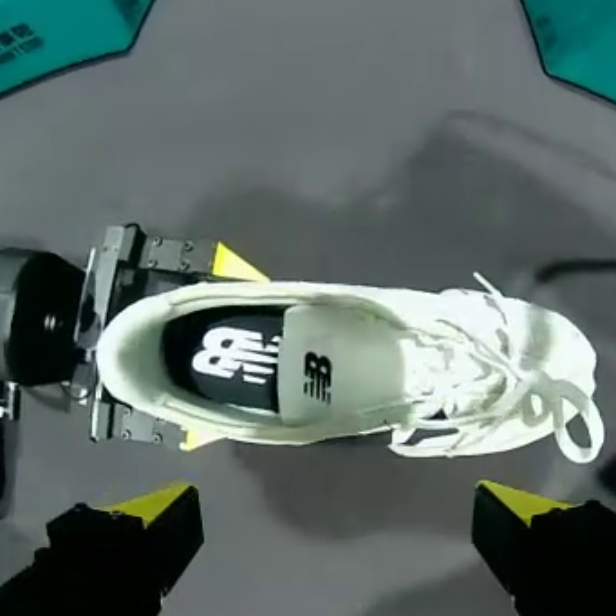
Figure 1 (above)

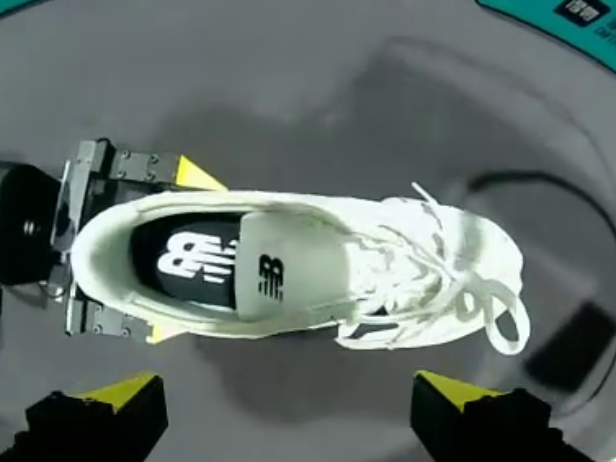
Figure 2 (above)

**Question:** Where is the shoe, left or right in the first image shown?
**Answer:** right

